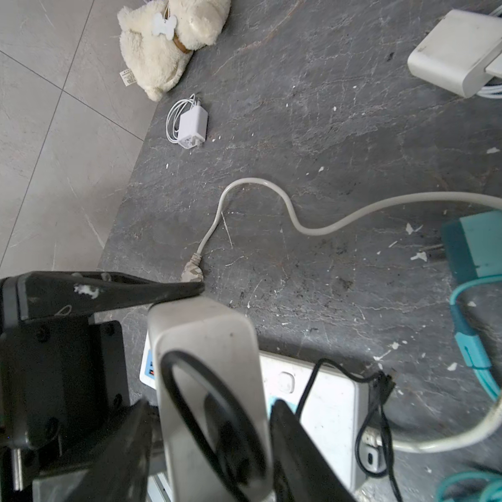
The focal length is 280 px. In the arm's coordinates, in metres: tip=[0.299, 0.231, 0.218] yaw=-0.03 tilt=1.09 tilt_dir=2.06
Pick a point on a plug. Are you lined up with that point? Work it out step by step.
Plug: pixel (208, 347)
Going straight down, the gripper lands at: (377, 392)
Error right in the image: about 0.015 m, ignoring height (the point only appears left of the landing spot because of the viewpoint)
Error up in the image: about 0.016 m
Image right, in the arm's axes = (cos(yaw), sin(yaw)) = (cos(-0.03), sin(-0.03)) = (1.000, -0.030)
Image up, in the arm's axes = (-sin(yaw), cos(yaw)) = (0.030, 1.000)
Move = error right * image right + error up * image up = 0.015 * (1.000, -0.030) + 0.016 * (0.030, 1.000) = (0.015, 0.016) m
Target = tip + move = (0.299, 0.231) + (0.015, 0.016) = (0.314, 0.247) m
Distance to move = sqrt(0.015^2 + 0.016^2) = 0.022 m
Lined up (within 0.02 m)? 0.022 >= 0.02, so no
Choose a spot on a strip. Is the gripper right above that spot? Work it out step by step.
Strip: pixel (326, 391)
Going straight down, the gripper lands at: (377, 392)
Error right in the image: about -0.031 m
Error up in the image: about 0.000 m
Image right, in the arm's axes = (cos(yaw), sin(yaw)) = (cos(-0.03), sin(-0.03)) = (1.000, -0.030)
Image up, in the arm's axes = (-sin(yaw), cos(yaw)) = (0.030, 1.000)
Move = error right * image right + error up * image up = -0.031 * (1.000, -0.030) + 0.000 * (0.030, 1.000) = (-0.031, 0.001) m
Target = tip + move = (0.299, 0.231) + (-0.031, 0.001) = (0.268, 0.232) m
Distance to move = sqrt((-0.031)^2 + 0.001^2) = 0.031 m
Lined up (within 0.02 m)? 0.031 >= 0.02, so no
